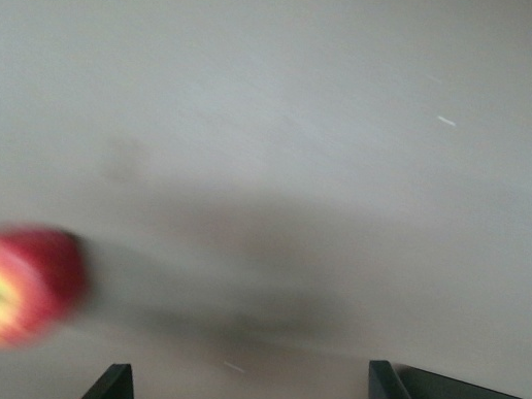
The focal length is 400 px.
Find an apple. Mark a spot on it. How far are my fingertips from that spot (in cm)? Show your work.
Where the fingertips would meet: pixel (253, 371), depth ≈ 16.4 cm
Apple: pixel (18, 277), depth ≈ 21.1 cm
Ahead = object depth − fingertip depth = 21.1 − 16.4 = 4.7 cm
Right of the fingertips ≈ -12.9 cm
Down from the fingertips ≈ -3.1 cm
Total distance = √(ahead² + right² + down²) = √(4.7² + (-12.9)² + (-3.1)²) = 14.1 cm
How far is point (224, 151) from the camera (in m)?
0.259
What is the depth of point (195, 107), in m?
0.255
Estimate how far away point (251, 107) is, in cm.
25.6
